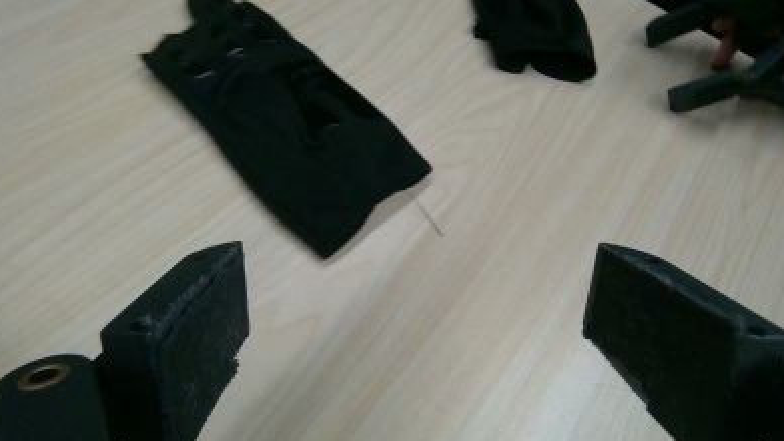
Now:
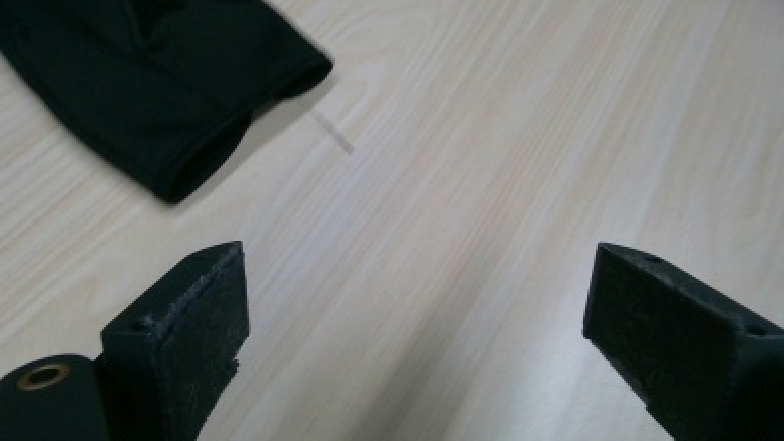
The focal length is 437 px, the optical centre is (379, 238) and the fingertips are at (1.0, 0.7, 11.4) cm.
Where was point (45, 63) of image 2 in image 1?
[243, 147]
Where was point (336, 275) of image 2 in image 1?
[430, 321]
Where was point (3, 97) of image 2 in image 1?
[207, 165]
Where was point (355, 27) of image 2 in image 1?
[444, 142]
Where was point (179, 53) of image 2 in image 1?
[335, 153]
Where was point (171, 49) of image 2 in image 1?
[329, 148]
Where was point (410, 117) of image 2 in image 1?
[481, 214]
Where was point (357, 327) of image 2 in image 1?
[443, 358]
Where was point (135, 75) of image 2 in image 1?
[305, 165]
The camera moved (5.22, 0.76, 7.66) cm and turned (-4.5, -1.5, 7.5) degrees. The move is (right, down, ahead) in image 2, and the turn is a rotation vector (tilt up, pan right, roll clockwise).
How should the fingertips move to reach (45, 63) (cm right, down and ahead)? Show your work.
Same point in image 1: (243, 147)
Lens distortion: small
Corrected for the turn = (243, 147) rotated by (4.5, 1.5, -7.5) degrees = (240, 130)
Shift in x = 240 - 45 = 195 px
Pixels from centre = 240 - 379 = -139 px
Depth = (focal length · move right - pixels from centre · move ahead) / shift = (437 · 5.22 - (-139) · 7.66) / 195 = (2281.14 - (-1064.74)) / 195 = 3345.88 / 195 = 17.2 cm
Right of the camera ≈ -13.3 cm
Down from the camera ≈ -7.0 cm
From the fingertips = (right, down, depth) - fingertips = (-13.3, -7.0, 17.2) - (1.0, 0.7, 11.4) = (-14.3, -7.7, 5.8) cm
Between the fingers? no
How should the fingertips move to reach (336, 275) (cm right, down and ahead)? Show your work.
Same point in image 1: (430, 321)
Lens distortion: small
Corrected for the turn = (430, 321) rotated by (4.5, 1.5, -7.5) degrees = (449, 278)
Shift in x = 449 - 336 = 113 px
Pixels from centre = 449 - 379 = 70 px
Depth = (focal length · move right - pixels from centre · move ahead) / shift = (437 · 5.22 - 70 · 7.66) / 113 = (2281.14 - 536.2) / 113 = 1744.94 / 113 = 15.4 cm
Right of the camera = (x - centre x) · depth / focal length = (336 - 379) · 15.4 / 437 = -1.5 cm
Down from the camera = (y - centre y) · depth / focal length = (275 - 238) · 15.4 / 437 = 1.3 cm
From the fingertips = (right, down, depth) - fingertips = (-1.5, 1.3, 15.4) - (1.0, 0.7, 11.4) = (-2.5, 0.6, 4.0) cm
Between the fingers? no
